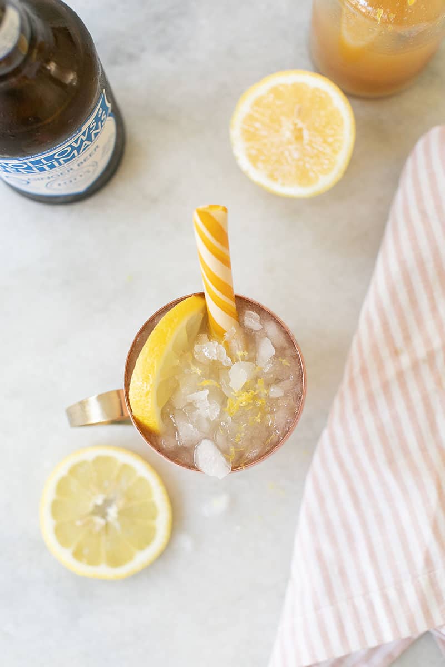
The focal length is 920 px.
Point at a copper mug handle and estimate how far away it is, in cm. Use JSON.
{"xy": [99, 409], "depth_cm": 45.2}
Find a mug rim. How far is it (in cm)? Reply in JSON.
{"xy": [129, 378], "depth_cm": 43.5}
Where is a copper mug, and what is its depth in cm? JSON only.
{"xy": [120, 398], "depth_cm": 45.3}
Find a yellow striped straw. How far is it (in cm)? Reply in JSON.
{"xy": [214, 267], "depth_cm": 39.8}
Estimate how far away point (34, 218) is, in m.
0.527
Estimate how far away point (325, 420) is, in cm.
51.9
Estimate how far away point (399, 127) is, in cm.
53.4
